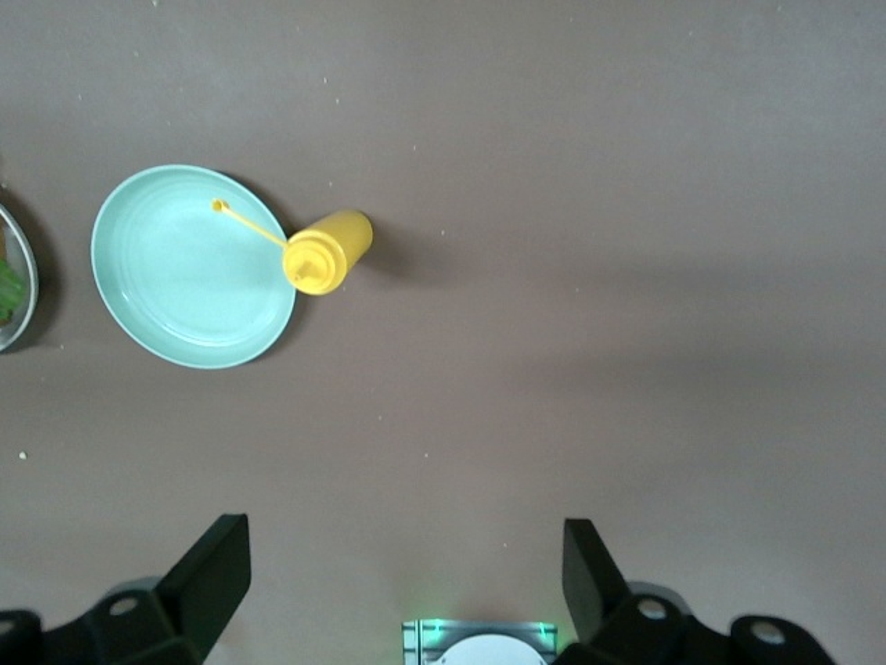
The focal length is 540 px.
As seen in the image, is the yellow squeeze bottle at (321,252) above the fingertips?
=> yes
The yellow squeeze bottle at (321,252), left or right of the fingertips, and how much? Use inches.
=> 2.9 left
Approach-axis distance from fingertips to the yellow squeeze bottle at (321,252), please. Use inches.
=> 8.9
